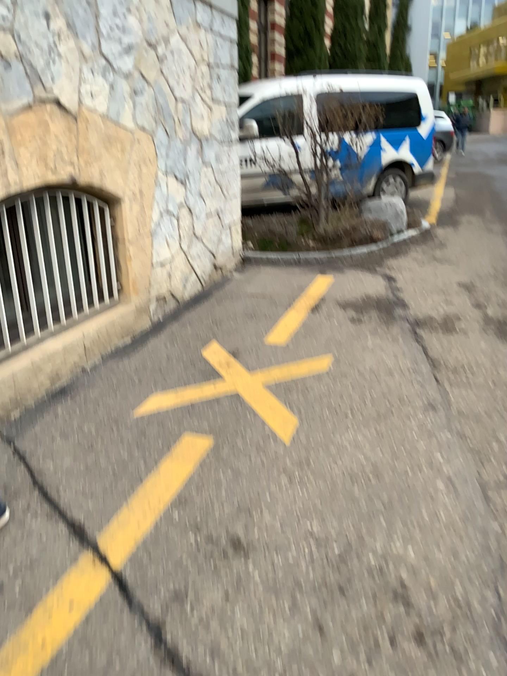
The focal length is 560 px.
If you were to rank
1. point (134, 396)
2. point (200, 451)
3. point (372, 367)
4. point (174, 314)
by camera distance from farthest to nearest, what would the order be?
point (174, 314)
point (372, 367)
point (134, 396)
point (200, 451)

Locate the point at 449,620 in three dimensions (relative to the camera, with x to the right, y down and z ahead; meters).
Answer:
(0.58, 0.86, 1.65)

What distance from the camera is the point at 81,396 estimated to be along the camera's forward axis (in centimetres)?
299

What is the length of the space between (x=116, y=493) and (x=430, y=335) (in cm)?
248

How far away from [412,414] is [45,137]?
7.41ft

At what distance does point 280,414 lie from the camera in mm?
2684

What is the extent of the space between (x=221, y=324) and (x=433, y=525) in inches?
92.5

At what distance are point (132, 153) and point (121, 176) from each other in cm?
19

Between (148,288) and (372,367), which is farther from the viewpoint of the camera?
(148,288)

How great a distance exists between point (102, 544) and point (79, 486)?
39 cm

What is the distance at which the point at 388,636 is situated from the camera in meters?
1.60

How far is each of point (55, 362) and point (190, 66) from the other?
2.46 meters

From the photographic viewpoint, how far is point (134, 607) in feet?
5.54

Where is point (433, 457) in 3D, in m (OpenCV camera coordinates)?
(0.79, 0.55, 2.45)

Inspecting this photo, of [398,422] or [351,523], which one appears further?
[398,422]

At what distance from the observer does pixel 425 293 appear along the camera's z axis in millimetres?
4781

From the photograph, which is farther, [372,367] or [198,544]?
[372,367]

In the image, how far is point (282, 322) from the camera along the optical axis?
13.5 feet

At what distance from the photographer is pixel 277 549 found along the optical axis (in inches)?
75.7

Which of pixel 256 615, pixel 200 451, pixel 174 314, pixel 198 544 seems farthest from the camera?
pixel 174 314

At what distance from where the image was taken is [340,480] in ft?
7.54

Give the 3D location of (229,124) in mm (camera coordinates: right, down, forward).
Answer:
(-202, -1839, 4973)

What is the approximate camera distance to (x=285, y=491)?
223 centimetres
